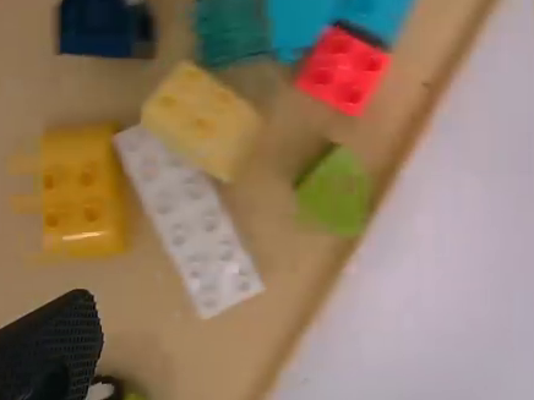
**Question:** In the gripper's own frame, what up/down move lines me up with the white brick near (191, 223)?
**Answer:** 6 cm down.

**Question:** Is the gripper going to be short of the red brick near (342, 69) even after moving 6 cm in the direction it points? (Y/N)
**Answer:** Y.

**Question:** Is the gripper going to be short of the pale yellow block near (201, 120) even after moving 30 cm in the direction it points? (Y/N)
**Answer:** N.

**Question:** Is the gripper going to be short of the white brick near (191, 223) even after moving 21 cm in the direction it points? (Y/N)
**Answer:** N.

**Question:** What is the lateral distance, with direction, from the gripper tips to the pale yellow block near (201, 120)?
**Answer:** 6 cm left.

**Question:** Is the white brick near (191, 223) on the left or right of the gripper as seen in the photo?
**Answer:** Left.

